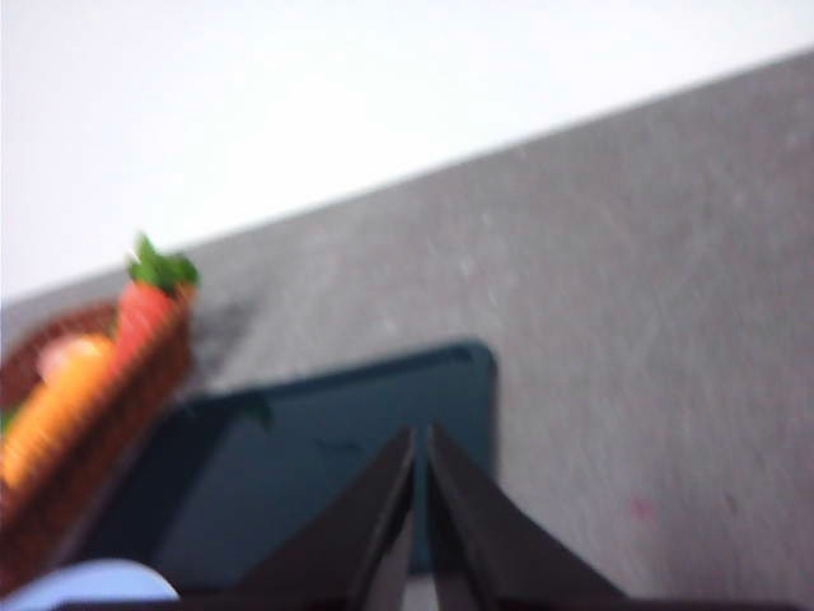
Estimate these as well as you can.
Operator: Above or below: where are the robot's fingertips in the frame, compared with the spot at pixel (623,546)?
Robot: above
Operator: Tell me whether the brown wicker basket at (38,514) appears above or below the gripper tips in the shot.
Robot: below
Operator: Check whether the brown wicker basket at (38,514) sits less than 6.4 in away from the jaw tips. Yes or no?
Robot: no
